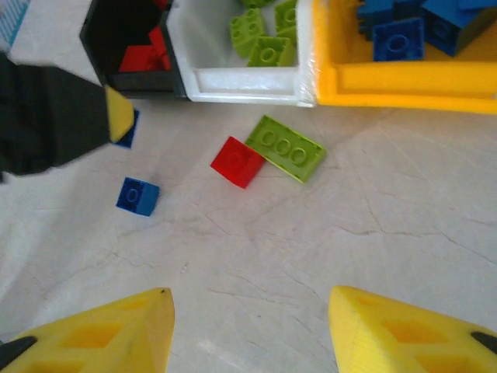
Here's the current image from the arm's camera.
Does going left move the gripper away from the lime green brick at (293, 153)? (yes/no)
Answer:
Yes
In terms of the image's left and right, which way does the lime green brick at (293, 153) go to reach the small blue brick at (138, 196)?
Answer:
Left
